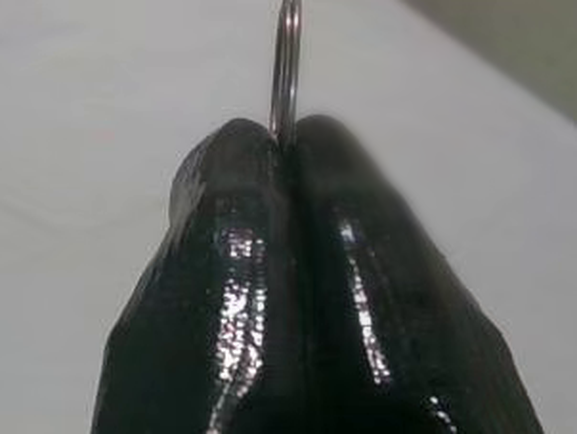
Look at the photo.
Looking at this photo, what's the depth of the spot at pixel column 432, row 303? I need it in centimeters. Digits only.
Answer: 6.9
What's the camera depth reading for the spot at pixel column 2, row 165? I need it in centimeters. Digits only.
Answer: 35.7
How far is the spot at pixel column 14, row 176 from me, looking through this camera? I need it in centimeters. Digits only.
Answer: 34.9
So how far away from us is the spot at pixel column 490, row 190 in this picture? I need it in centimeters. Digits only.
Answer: 39.7
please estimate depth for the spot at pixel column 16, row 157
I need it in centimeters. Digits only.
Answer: 36.4
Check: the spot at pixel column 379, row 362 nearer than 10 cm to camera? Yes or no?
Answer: Yes
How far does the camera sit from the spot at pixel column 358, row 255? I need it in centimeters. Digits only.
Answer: 7.1
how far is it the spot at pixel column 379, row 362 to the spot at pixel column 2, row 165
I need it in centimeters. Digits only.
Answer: 32.6
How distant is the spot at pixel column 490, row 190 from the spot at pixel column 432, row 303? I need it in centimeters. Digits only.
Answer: 34.0
